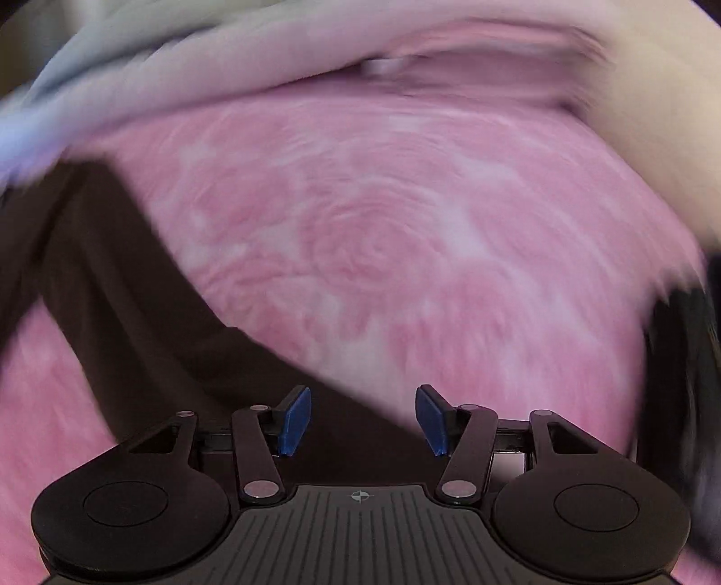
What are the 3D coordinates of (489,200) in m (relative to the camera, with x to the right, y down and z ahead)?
(0.130, -0.110, 0.293)

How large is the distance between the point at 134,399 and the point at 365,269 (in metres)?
0.183

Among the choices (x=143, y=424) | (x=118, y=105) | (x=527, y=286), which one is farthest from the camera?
(x=118, y=105)

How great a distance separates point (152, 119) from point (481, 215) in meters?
0.458

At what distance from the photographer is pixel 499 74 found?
371 mm

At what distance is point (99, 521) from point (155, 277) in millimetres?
226

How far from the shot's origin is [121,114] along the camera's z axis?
1.141ft

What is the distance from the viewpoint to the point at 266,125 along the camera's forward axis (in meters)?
0.349

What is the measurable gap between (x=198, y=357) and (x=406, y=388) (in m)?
0.132

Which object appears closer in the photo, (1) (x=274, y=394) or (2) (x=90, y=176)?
(1) (x=274, y=394)

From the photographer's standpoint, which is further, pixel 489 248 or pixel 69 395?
pixel 489 248

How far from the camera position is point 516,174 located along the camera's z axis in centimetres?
32.3

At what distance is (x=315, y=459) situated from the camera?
0.172 m

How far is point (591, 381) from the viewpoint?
7.80 inches

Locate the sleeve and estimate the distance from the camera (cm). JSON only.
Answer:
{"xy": [149, 306], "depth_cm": 21.4}

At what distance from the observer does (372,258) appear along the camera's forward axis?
0.248 m

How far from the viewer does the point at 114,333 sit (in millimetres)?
201

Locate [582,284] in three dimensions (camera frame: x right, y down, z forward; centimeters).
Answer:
(19.8, -2.7, 24.4)
